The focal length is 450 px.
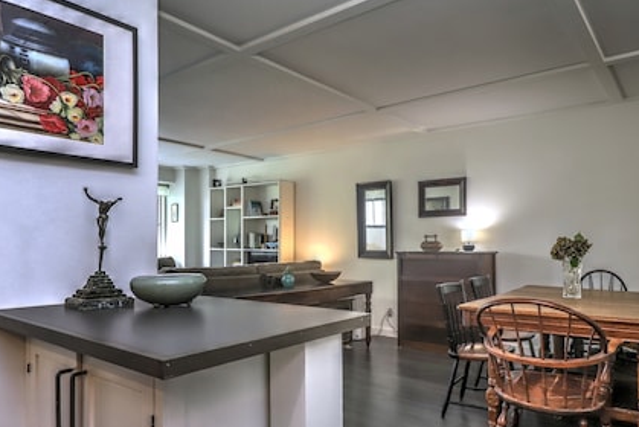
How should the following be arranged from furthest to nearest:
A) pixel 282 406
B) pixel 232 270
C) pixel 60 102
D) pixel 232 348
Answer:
pixel 232 270
pixel 60 102
pixel 282 406
pixel 232 348

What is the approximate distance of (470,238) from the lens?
472 centimetres

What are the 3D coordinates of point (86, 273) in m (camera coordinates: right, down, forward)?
(-0.84, 0.23, 1.77)

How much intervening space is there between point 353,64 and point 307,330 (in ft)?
8.36

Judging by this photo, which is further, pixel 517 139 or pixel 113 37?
pixel 517 139

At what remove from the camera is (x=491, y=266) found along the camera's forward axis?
4.42 meters

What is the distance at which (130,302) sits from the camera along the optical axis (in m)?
1.70

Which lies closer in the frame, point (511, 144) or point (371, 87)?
point (371, 87)

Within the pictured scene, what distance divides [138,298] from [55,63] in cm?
85

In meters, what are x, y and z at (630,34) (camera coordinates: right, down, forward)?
(1.93, -1.11, 2.60)

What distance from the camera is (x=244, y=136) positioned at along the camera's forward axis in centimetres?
560

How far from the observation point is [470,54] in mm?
3013

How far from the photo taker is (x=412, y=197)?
211 inches

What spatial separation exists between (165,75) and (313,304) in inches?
92.5

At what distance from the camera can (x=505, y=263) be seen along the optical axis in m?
4.48

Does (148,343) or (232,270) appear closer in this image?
(148,343)

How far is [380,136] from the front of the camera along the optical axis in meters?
5.50

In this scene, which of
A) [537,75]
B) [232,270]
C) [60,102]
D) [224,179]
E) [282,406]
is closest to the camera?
[282,406]

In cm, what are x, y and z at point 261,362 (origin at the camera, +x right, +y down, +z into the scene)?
(-16, 44, 132)

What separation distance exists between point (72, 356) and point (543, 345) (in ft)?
7.87

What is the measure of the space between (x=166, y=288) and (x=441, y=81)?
109 inches

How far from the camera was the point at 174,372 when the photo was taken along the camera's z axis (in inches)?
36.1

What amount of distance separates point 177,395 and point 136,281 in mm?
616
